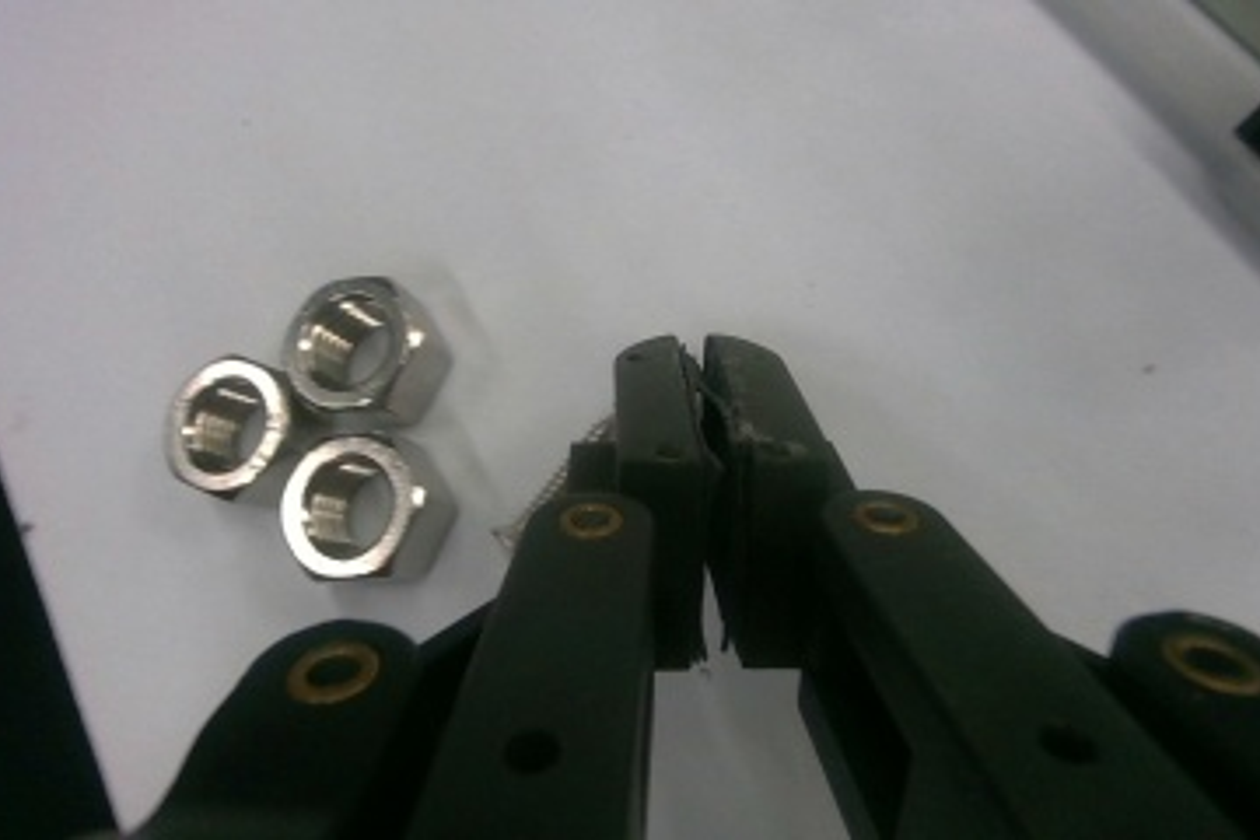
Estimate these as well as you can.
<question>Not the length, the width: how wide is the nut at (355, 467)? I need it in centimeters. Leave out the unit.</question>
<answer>2.3</answer>
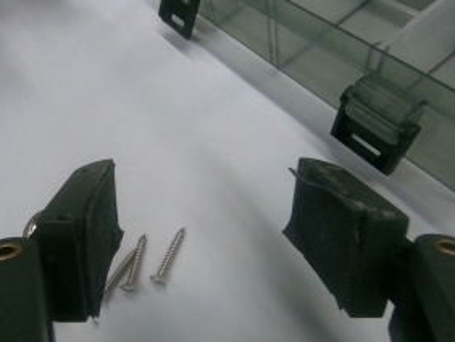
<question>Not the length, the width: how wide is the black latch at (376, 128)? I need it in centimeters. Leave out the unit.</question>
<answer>2.6</answer>
